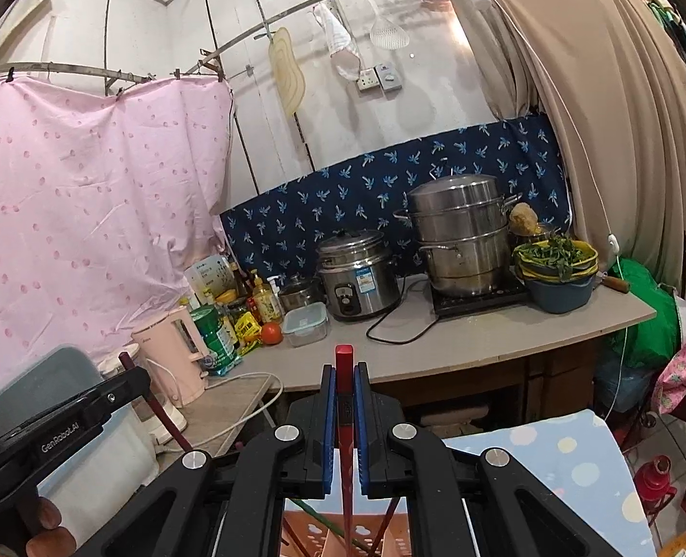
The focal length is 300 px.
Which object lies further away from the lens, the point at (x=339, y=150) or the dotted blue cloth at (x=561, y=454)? The point at (x=339, y=150)
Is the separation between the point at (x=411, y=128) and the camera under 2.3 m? Yes
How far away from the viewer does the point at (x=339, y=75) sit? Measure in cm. 106.9 cm
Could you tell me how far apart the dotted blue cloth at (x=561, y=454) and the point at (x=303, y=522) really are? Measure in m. 0.391 m
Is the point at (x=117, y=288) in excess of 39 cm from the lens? Yes
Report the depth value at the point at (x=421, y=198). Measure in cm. 76.8 cm
